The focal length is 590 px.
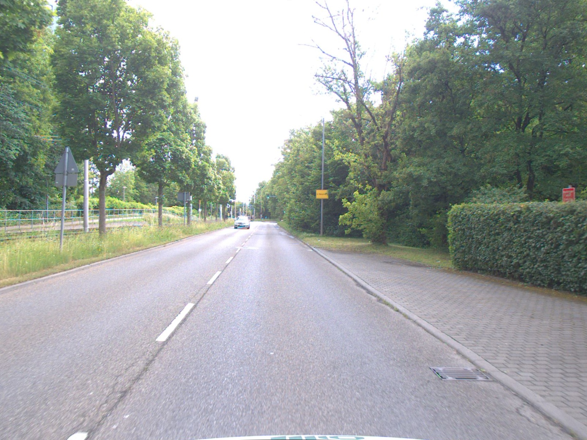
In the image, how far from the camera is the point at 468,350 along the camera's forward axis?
6.96 m

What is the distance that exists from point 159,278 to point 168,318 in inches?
219

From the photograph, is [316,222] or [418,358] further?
[316,222]

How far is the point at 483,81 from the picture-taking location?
21.8m

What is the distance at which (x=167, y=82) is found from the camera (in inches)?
833

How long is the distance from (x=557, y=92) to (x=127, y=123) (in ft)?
55.3

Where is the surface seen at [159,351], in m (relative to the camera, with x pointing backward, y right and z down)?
(-6.71, -1.53, 1.42)

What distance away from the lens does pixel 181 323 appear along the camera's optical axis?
8.54 meters

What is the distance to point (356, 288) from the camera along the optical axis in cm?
1341

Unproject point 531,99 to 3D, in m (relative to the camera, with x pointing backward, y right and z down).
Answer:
(-21.32, 8.54, -4.14)

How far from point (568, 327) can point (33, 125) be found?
43.3 m

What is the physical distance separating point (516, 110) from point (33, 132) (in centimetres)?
3529

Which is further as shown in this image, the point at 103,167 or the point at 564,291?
the point at 103,167

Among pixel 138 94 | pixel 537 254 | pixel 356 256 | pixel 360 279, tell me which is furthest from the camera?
pixel 356 256

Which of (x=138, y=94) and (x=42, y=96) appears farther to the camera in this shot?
(x=42, y=96)

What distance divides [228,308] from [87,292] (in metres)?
3.25

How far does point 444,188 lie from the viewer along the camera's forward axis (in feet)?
75.4

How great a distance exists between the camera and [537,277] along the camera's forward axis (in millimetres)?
13515

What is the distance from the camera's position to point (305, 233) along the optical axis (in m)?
41.4

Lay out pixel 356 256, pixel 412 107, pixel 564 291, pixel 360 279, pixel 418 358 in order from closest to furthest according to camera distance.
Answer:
pixel 418 358 < pixel 564 291 < pixel 360 279 < pixel 356 256 < pixel 412 107

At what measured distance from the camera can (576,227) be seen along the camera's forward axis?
12.0 m

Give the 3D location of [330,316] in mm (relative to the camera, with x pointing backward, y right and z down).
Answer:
(-9416, 591, 1459)

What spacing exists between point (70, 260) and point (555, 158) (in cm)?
1598
